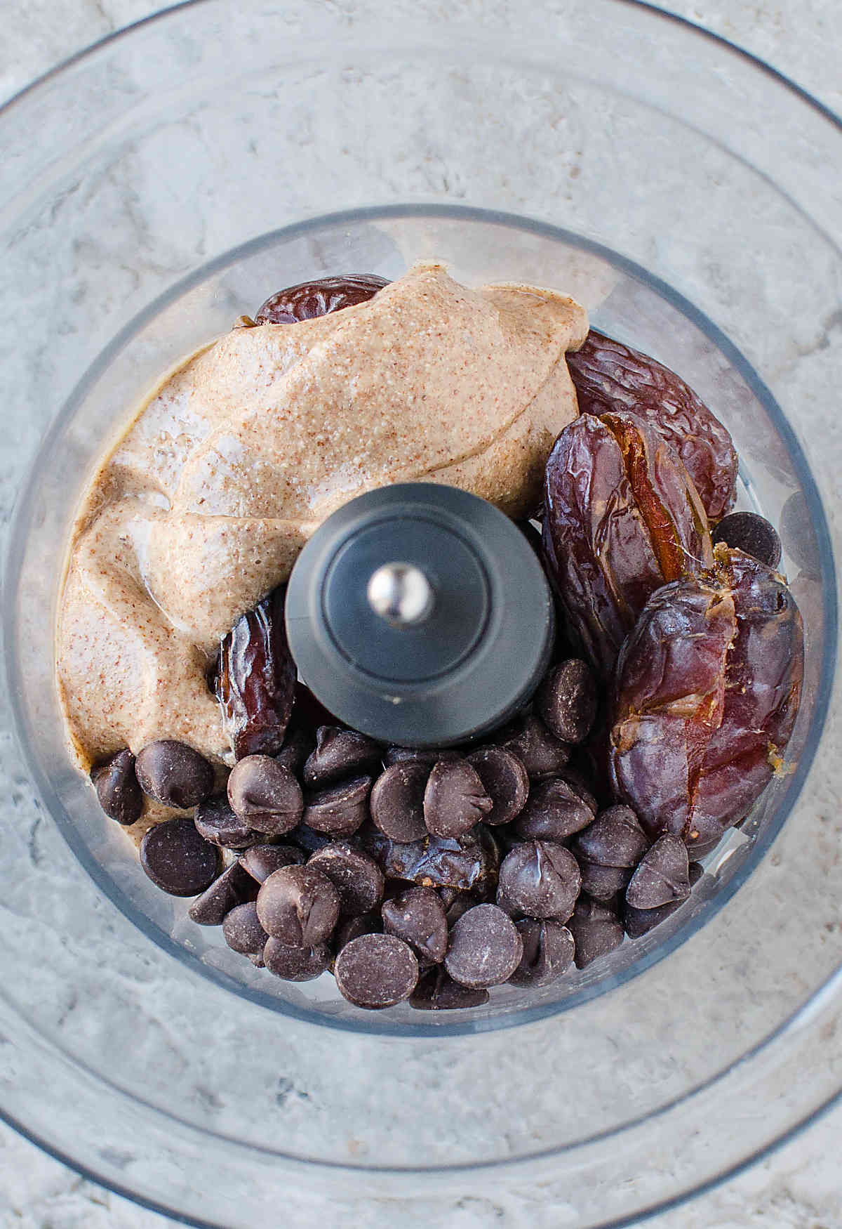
- If you measured straight from the pile of chocolate chips at x=406, y=855 to the pitted date at x=706, y=698 with a ruler, what would you get? Answer in a sentence.
- As the crow flies, the pile of chocolate chips at x=406, y=855 to the pitted date at x=706, y=698 is 2 in.
- The pile of chocolate chips is how far from the camera? Answer in a sentence.
- The pile of chocolate chips sits 9 in from the camera.
- Please tell me the depth of the surface at x=217, y=757 as seen from the camera. Answer in a sentence.
- In this image, the depth of the surface at x=217, y=757 is roughly 9 in.
- What depth would a depth sensor at the camera report for the pitted date at x=706, y=698? Answer in a sentence.
- In camera coordinates, the pitted date at x=706, y=698 has a depth of 9 in.
